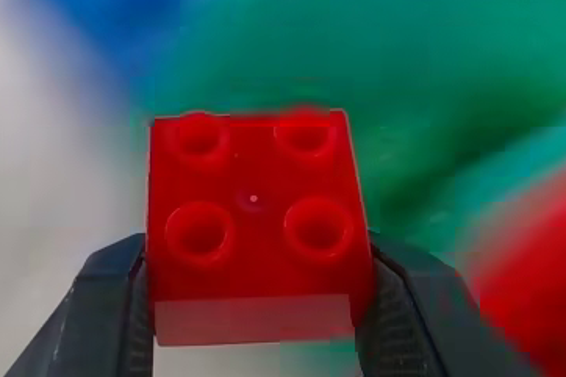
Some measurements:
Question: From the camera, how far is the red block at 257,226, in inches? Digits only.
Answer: 3.4

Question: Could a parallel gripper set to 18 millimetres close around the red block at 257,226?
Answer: No

